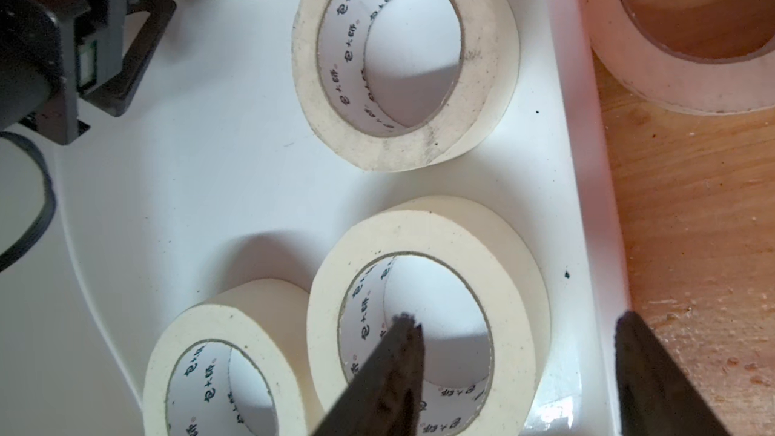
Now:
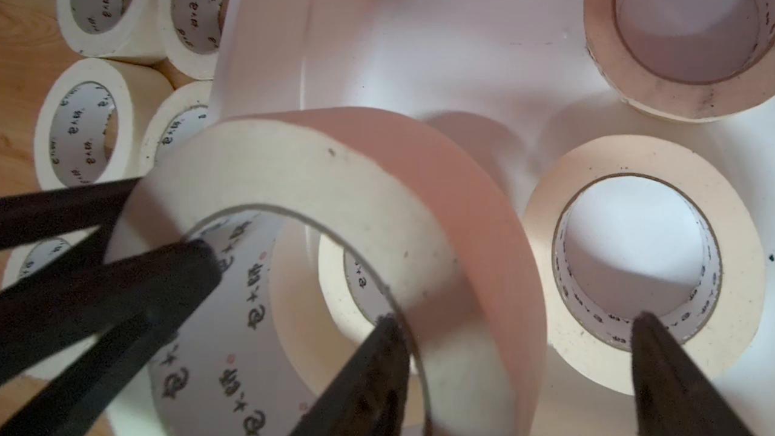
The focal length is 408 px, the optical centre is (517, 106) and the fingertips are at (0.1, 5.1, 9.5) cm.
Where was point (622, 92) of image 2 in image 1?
[359, 167]
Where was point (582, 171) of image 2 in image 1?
[344, 268]
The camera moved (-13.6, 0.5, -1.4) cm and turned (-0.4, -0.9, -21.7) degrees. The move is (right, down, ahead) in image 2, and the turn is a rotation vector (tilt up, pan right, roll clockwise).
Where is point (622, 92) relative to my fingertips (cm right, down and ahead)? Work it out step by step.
Match in image 1: (359, 167)
Lens distortion: small
Corrected for the turn = (359, 167) rotated by (0.4, 0.9, 21.7) degrees = (356, 103)
Shift in x = 356 - 622 = -266 px
Pixels from centre = 356 - 517 = -161 px
Depth = (focal length * move right - pixels from centre * move ahead) / shift = (408 * (-13.6) - (-161) * (-1.4)) / (-266) = (-5548.8 - 225.4) / (-266) = -5774.2 / (-266) = 21.7 cm
Right of the camera = (x - centre x) * depth / focal length = (622 - 517) * 21.7 / 408 = 5.6 cm
Down from the camera = (y - centre y) * depth / focal length = (92 - 106) * 21.7 / 408 = -0.7 cm
Offset = (right, down, depth) - fingertips = (5.6, -0.7, 21.7) - (0.1, 5.1, 9.5) = (5.5, -5.8, 12.2) cm
Between the fingers? no
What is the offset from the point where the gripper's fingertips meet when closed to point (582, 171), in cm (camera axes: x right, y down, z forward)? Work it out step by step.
Match in image 1: (344, 268)
Lens distortion: small
Corrected for the turn = (344, 268) rotated by (0.4, 0.9, 21.7) degrees = (305, 190)
Shift in x = 305 - 582 = -277 px
Pixels from centre = 305 - 517 = -212 px
Depth = (focal length * move right - pixels from centre * move ahead) / shift = (408 * (-13.6) - (-212) * (-1.4)) / (-277) = (-5548.8 - 296.8) / (-277) = -5845.6 / (-277) = 21.1 cm
Right of the camera ≈ 3.4 cm
Down from the camera ≈ 3.1 cm
Offset = (right, down, depth) - fingertips = (3.4, 3.1, 21.1) - (0.1, 5.1, 9.5) = (3.3, -2.0, 11.6) cm
Between the fingers? no
